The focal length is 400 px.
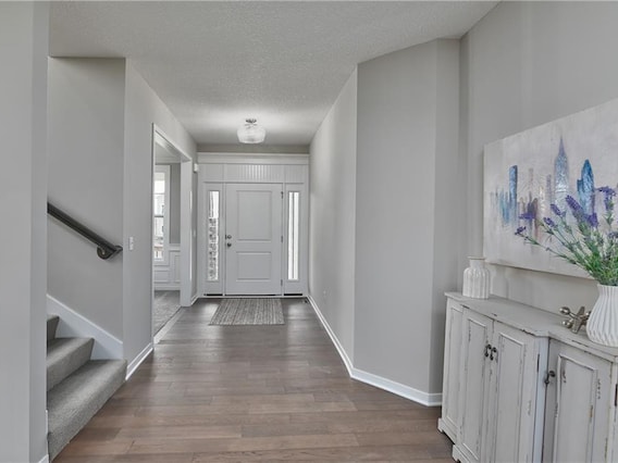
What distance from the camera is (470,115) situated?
9.05 feet

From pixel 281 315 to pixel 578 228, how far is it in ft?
14.3

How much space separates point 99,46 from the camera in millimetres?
2998

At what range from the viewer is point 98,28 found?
8.94 ft

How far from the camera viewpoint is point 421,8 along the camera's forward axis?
2457 mm

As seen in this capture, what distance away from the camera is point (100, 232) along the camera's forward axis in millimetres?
3189

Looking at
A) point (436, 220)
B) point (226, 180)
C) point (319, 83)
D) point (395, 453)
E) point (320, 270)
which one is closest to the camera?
point (395, 453)

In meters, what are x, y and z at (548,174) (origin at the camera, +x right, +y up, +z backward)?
(1.14, 0.27, -1.90)

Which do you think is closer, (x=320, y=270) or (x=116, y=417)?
(x=116, y=417)

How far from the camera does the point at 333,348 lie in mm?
4151

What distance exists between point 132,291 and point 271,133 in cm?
335

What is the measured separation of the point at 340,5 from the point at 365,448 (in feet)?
8.77

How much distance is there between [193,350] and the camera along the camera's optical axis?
4041 mm

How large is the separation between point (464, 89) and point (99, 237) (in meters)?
2.99

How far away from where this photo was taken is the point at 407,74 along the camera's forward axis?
9.98ft

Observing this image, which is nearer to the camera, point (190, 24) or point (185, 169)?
point (190, 24)

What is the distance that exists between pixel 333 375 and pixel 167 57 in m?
3.00

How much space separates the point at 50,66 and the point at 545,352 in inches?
153

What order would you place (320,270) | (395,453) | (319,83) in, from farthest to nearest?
(320,270) > (319,83) > (395,453)

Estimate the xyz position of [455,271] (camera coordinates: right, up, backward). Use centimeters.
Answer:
(107, -29, -290)

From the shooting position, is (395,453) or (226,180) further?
(226,180)

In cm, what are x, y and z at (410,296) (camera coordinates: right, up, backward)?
(77, -49, -301)

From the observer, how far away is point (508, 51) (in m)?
2.32
